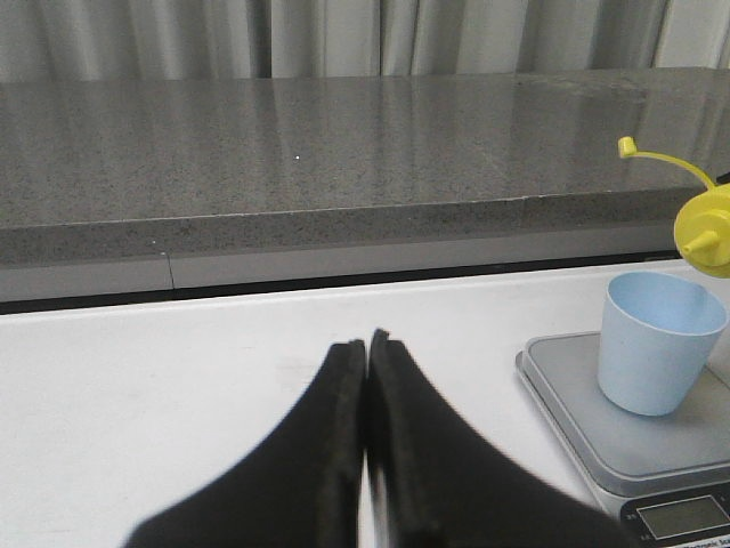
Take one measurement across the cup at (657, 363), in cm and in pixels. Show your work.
Real size ≈ 10.0 cm
Opposite edges: (649, 415), (672, 276)
Apparent size = √((672 − 649)² + (415 − 276)²) = 141 px
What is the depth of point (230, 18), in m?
1.033
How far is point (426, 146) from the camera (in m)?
0.733
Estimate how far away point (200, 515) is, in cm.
6.1
